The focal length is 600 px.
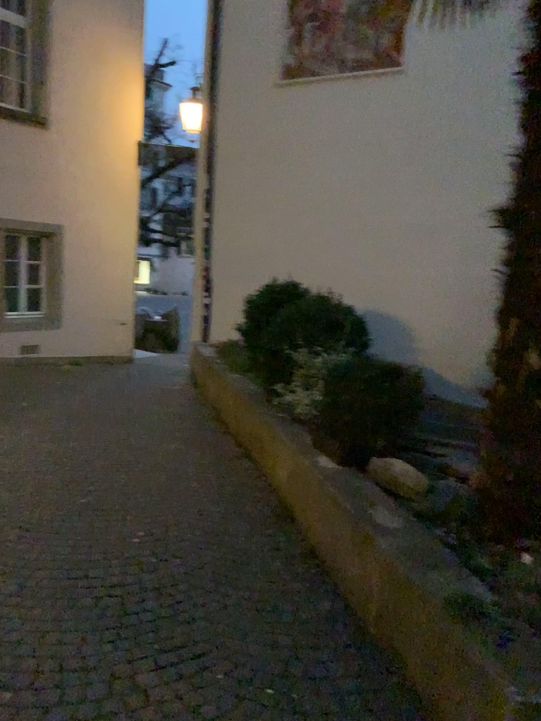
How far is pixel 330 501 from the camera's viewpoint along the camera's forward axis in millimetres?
3037

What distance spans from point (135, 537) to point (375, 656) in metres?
1.53

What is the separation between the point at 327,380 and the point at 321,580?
56.7 inches

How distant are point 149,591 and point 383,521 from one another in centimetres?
110

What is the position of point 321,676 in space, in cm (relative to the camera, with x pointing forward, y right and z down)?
(215, 19, 116)

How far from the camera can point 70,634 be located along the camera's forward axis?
2377 mm

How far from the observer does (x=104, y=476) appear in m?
4.23

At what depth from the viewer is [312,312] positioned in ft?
16.3

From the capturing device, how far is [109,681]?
6.89 ft

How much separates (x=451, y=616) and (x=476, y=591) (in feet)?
0.52

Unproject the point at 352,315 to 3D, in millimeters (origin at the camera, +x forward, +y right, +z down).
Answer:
(4977, 689, -309)

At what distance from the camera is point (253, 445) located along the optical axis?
4391 millimetres

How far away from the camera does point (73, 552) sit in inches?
122

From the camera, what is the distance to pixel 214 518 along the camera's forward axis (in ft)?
11.8

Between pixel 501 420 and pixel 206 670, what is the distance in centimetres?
155

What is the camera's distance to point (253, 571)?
9.64ft

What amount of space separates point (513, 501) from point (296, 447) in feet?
4.93

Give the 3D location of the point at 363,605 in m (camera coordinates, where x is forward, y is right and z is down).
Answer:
(2.46, 0.39, 1.04)
